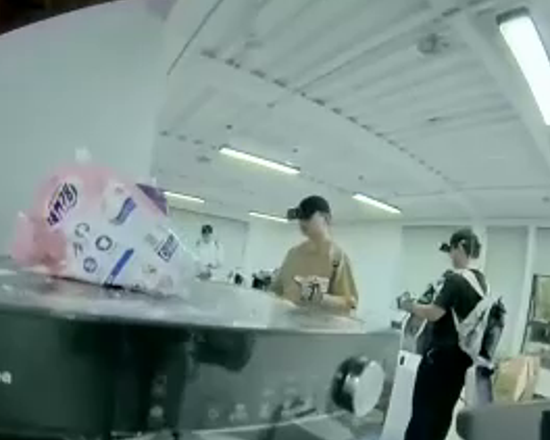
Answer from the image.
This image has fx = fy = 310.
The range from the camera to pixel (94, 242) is 0.3m.
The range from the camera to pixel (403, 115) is 3.2m.
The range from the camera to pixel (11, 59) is 1.1m.
